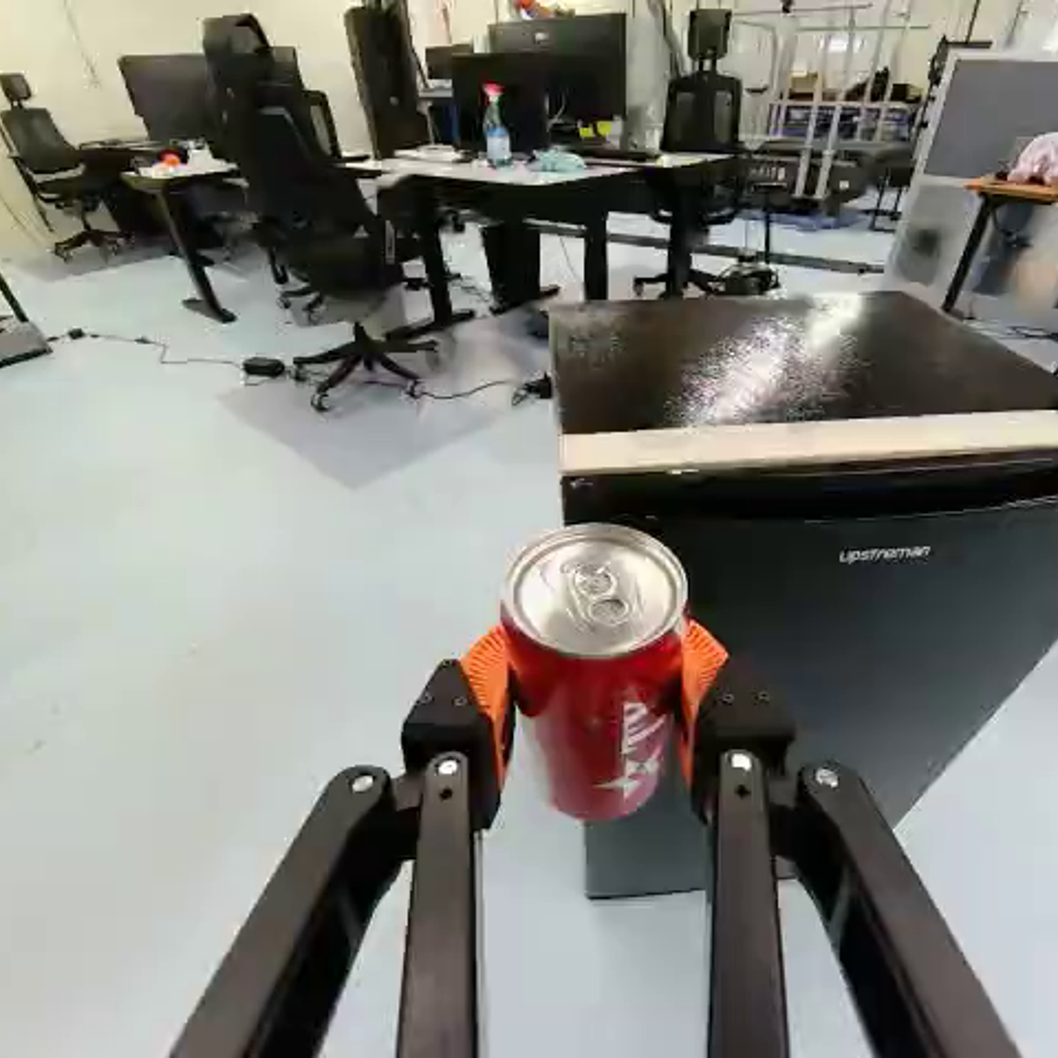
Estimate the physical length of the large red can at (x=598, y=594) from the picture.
Along its longest axis, the large red can at (x=598, y=594) measures 10.7 centimetres.
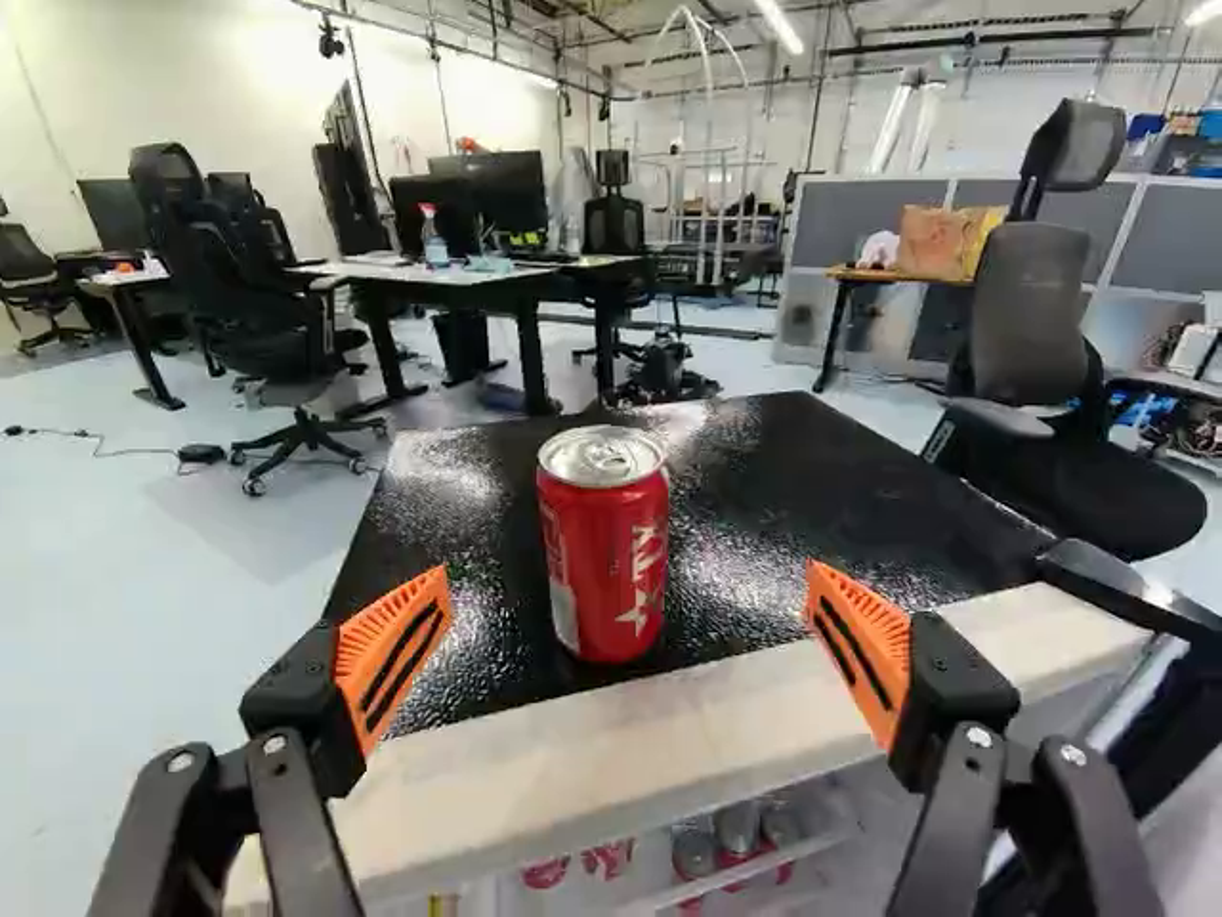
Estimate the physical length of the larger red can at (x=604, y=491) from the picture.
Along its longest axis, the larger red can at (x=604, y=491) measures 11.2 centimetres.
